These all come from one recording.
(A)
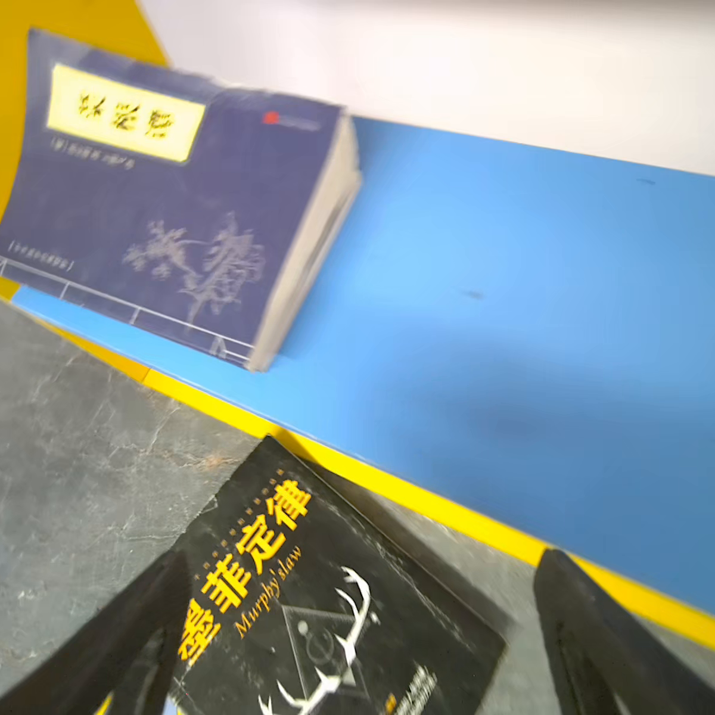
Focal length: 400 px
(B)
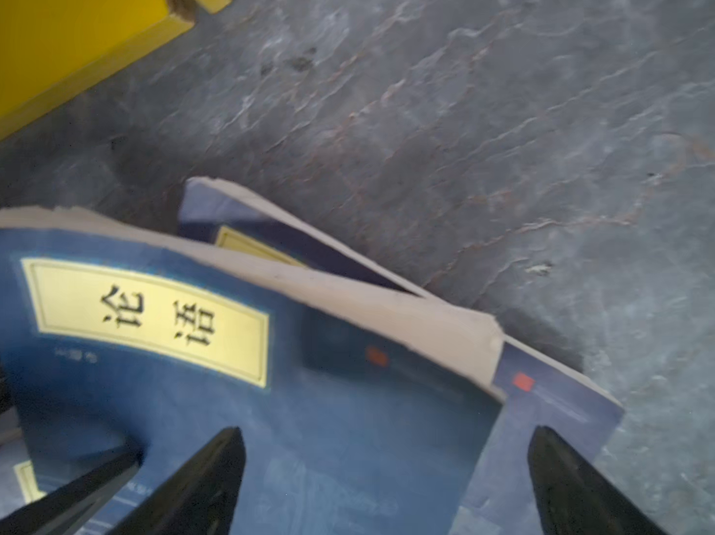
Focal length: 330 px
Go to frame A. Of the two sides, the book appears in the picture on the left.
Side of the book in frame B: left.
